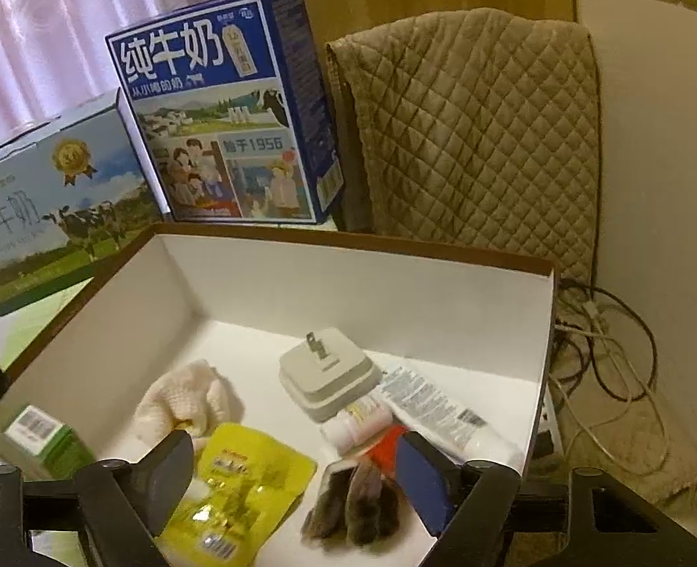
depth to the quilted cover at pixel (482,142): 67.9 centimetres.
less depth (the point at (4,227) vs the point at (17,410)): The point at (17,410).
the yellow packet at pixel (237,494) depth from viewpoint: 31.1 centimetres.
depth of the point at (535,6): 63.8 centimetres.
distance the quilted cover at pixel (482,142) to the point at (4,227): 65.0 centimetres.
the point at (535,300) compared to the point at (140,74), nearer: The point at (535,300).
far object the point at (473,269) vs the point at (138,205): The point at (138,205).
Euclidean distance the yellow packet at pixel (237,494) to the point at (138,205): 39.7 centimetres.
